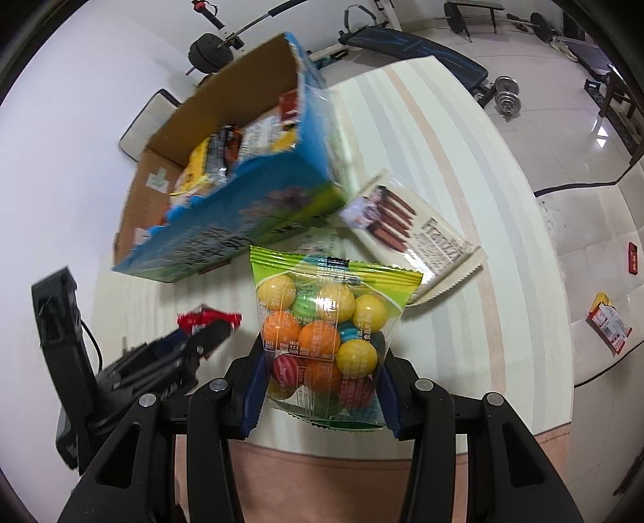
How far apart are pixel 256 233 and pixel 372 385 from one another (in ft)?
0.626

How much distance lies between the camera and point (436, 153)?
0.219 meters

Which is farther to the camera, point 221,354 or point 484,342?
point 221,354

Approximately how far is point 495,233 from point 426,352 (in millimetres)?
124

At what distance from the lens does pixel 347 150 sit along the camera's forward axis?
0.261 meters

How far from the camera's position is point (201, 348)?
16.7cm

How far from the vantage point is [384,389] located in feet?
0.274

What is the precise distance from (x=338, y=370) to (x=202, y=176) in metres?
0.327

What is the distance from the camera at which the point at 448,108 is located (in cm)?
21.8

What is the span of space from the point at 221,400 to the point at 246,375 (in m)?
0.015

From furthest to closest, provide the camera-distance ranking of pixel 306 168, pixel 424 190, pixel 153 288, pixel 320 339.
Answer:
1. pixel 153 288
2. pixel 424 190
3. pixel 306 168
4. pixel 320 339

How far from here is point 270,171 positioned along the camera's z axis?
152mm

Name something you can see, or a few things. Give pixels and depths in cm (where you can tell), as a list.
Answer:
- chocolate-stick pack (411, 229): 17.9 cm
- white seat (608, 326)
- red packet (209, 318)

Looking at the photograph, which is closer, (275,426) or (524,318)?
(524,318)

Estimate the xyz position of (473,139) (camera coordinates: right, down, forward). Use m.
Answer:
(0.163, -0.143, 0.202)

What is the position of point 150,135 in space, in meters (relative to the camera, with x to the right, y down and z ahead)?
(-0.870, -0.695, 0.885)

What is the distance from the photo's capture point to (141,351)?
0.145 meters

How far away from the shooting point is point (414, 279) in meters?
0.093
